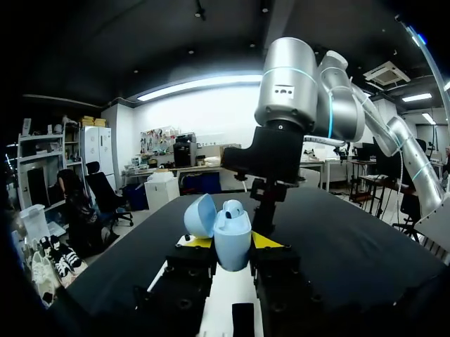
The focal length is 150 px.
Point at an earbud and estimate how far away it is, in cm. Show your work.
Location: (233, 208)
Edges: (224, 211), (242, 205)
Size in pixels = √((242 - 224)² + (211 - 205)²) = 19 px
Real size ≈ 1.4 cm
Distance = focal length × real size / size in pixels = 150 × 1.4 / 19 = 11.1 cm
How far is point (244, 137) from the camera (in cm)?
301.8
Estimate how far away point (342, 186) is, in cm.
300.4
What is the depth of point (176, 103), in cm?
299.8
